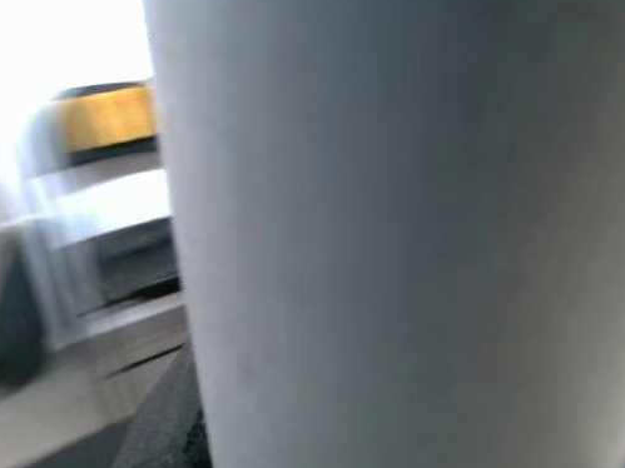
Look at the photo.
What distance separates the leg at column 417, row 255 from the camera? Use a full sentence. The camera is separated from the leg at column 417, row 255 by 4.4 cm.
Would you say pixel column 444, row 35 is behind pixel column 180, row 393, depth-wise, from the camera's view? nope
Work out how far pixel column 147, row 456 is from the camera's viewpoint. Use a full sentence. Pixel column 147, row 456 is at a depth of 6.3 cm.
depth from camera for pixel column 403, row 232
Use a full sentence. Relative to the camera, pixel column 403, row 232 sits at a depth of 4.4 cm.
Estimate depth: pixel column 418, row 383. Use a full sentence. The camera's distance to pixel column 418, row 383 comes out to 5.0 cm.
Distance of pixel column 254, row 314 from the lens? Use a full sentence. From the viewpoint of this photo, pixel column 254, row 314 is 5.2 cm away.
